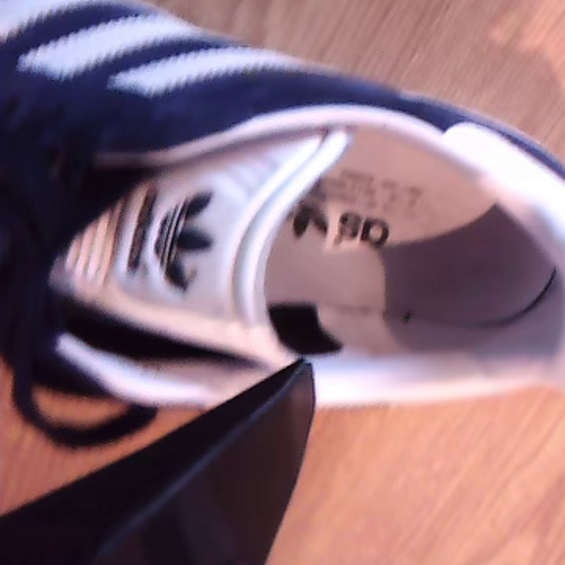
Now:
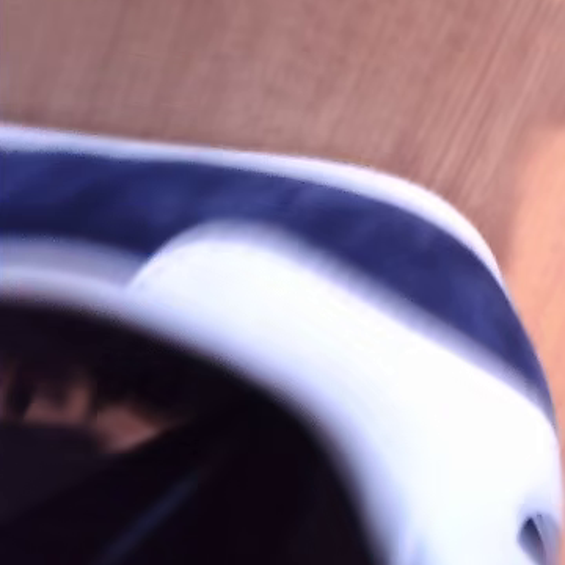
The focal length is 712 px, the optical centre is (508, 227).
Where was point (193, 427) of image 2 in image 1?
on the gripper
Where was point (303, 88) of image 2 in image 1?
[468, 86]
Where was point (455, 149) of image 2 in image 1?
[552, 137]
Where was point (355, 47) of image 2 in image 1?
[503, 66]
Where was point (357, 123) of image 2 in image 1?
[496, 112]
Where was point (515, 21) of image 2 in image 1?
out of view
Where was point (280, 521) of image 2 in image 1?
on the gripper
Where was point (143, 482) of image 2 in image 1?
on the gripper
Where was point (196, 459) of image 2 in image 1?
on the gripper
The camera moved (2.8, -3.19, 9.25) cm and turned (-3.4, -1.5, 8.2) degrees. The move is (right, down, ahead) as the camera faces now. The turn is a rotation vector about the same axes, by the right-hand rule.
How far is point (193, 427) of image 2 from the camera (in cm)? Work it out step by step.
Match in image 1: it moves with the camera, so can't triangulate
Estimated depth ~ 10.2 cm
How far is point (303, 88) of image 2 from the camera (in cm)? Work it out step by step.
Match in image 1: (468, 86)
Lens distortion: small
With the camera's turn undone = (468, 86) rotated by (3.4, 1.5, -8.2) degrees = (463, 48)
Disparity in x = 463 - 303 = 160 px
Pixels from centre = 463 - 508 = -45 px
Depth = (focal length * move right - pixels from centre * move ahead) / disparity = (712 * 2.8 - (-45) * 9.25) / 160 = (1993.6 - (-416.25)) / 160 = 2409.85 / 160 = 15.1 cm
